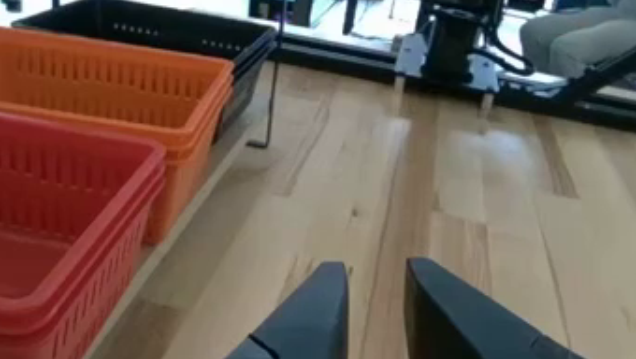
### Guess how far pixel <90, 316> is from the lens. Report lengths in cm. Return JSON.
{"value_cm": 22.6}

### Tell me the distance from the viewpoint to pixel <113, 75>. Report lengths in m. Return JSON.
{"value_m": 0.367}

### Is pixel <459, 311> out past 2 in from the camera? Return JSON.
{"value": true}

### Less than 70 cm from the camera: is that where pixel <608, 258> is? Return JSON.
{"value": true}

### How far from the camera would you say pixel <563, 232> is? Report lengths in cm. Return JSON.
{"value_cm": 50.9}

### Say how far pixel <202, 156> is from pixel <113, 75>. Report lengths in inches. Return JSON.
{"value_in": 3.2}

